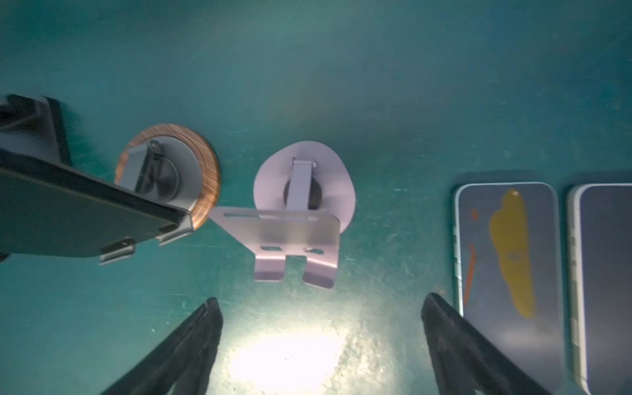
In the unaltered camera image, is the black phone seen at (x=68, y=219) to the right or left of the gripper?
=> left
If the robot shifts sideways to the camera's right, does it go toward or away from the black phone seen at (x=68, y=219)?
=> away from
